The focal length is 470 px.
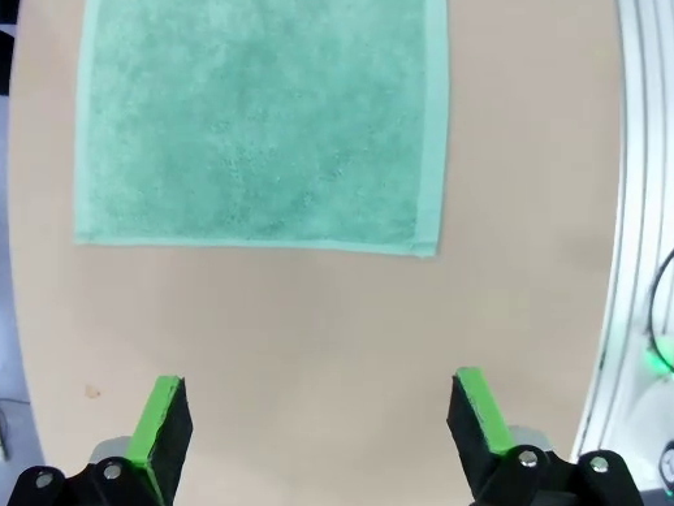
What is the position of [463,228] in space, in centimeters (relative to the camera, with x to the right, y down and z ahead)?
(10.3, -2.0, 37.3)

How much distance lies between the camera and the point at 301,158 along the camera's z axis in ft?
1.241

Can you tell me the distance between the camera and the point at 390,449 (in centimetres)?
41.2

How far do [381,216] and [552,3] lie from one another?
0.779ft

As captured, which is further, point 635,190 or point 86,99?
point 635,190

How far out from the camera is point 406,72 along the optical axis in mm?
357

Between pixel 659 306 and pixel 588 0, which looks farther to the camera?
pixel 659 306

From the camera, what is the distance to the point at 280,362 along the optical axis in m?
0.410

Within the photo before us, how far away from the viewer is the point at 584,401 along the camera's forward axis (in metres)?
0.382

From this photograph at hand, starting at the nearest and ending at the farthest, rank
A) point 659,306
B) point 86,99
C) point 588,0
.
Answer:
point 588,0, point 86,99, point 659,306

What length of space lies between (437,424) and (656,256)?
0.344m

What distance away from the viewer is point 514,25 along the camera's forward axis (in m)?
0.339

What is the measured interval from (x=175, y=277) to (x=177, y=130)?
0.430 feet

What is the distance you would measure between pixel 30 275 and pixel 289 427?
1.036 ft

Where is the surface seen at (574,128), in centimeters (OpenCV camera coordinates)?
(19.6, -10.3, 34.7)

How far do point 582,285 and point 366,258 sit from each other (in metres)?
0.188

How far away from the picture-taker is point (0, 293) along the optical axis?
1484 millimetres

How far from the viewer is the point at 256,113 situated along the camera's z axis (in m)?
0.376

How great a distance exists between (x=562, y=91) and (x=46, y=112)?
0.482 m

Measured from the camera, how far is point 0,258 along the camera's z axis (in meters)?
1.457

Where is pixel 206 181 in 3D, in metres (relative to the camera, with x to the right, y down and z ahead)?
(-0.111, -0.061, 0.390)

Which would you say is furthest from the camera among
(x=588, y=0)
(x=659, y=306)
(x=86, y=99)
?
(x=659, y=306)

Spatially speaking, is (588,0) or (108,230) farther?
(108,230)
